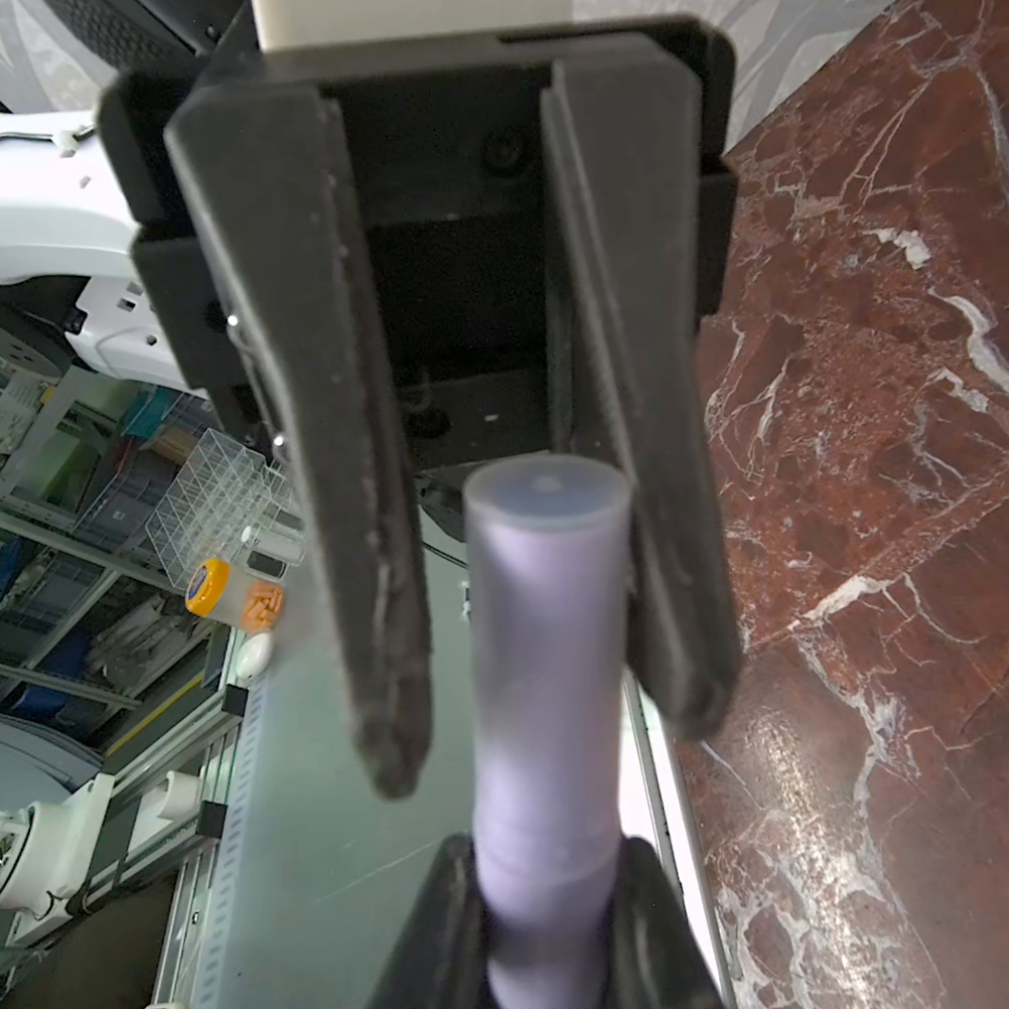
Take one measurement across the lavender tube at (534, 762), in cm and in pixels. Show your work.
True size ≈ 1.5 cm
Edges: (475, 762), (618, 762)
Size in pixels = 618 − 475 = 143 px
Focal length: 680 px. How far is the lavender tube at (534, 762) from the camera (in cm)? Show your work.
Depth = focal length × true size ÷ size in pixels = 680 × 1.5 ÷ 143 = 7.1 cm
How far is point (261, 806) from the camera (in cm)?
64.2
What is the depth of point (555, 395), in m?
0.127
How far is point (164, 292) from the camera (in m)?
0.114
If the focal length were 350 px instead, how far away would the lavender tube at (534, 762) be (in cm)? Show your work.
Depth = focal length × true size ÷ size in pixels = 350 × 1.5 ÷ 143 = 3.7 cm
